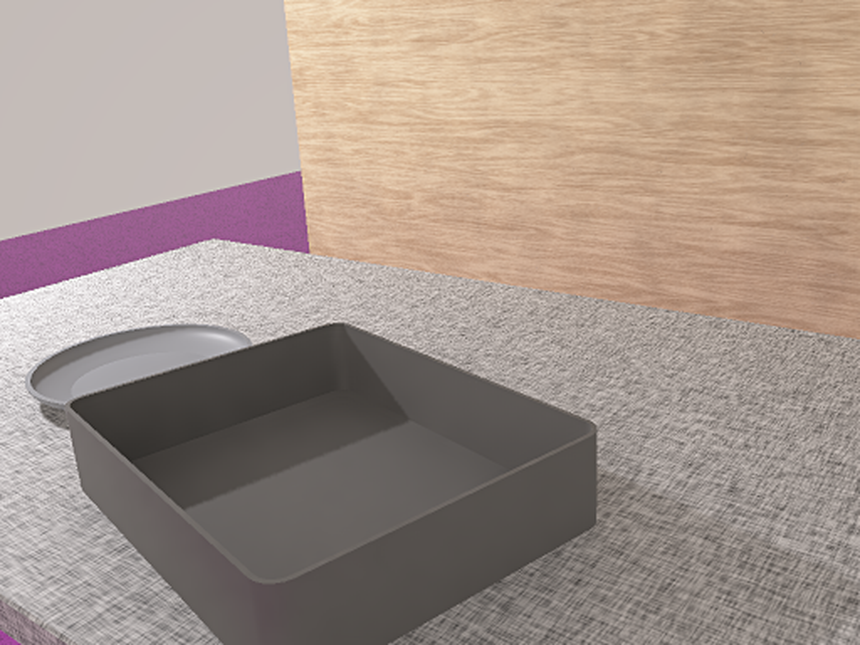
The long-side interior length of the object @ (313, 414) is 29.2 cm.
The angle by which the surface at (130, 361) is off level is 2 degrees.
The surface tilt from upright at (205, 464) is 90 degrees.
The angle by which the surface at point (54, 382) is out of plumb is 69 degrees.
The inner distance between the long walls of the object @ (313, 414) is 23.1 cm.
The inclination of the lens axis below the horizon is 19 degrees.
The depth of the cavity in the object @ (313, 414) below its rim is 6.1 cm.
